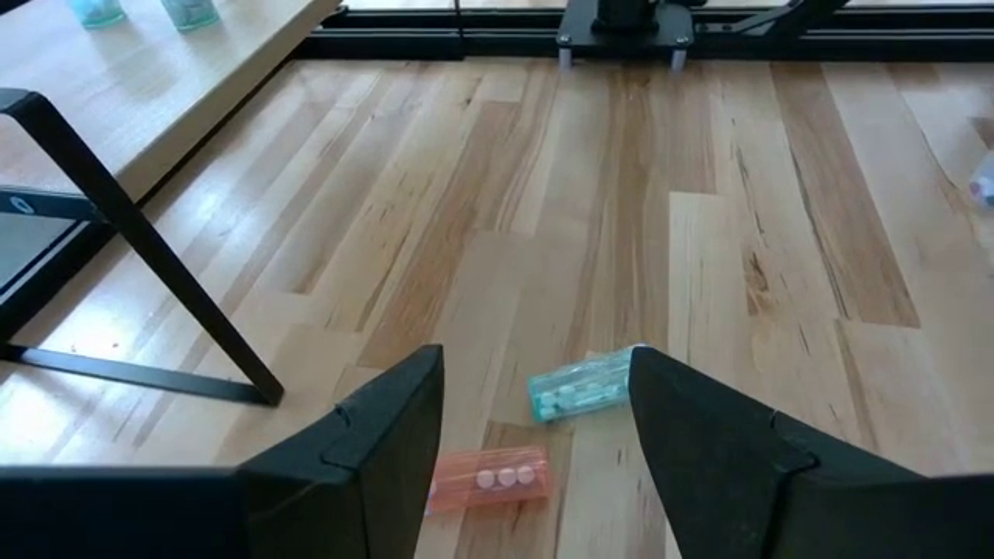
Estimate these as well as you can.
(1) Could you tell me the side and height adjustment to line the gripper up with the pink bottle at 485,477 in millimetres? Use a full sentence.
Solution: Getting the TCP in line with the pink bottle at 485,477 takes 17 mm to the left and 106 mm down.
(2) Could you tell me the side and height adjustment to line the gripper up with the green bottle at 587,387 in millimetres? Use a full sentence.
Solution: Getting the TCP in line with the green bottle at 587,387 takes 32 mm to the right and 76 mm down.
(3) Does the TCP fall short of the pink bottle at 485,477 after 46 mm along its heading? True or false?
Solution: true
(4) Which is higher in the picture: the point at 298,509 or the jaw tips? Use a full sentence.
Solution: In the picture, the jaw tips appear higher than the point at 298,509.
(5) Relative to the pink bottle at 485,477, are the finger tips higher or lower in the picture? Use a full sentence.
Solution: The finger tips are higher in the picture.
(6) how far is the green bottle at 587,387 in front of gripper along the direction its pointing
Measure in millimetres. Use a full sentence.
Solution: The remaining forward travel before the fingers are even with the green bottle at 587,387 is 117 mm.
